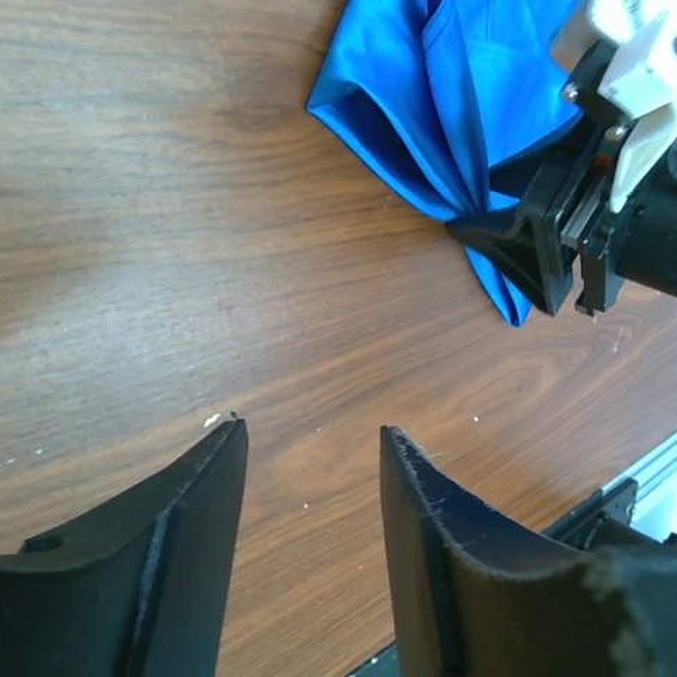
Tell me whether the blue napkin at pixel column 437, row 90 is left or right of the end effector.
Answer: Right, judging by the image.
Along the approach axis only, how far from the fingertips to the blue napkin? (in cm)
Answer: It's 18.9 cm.
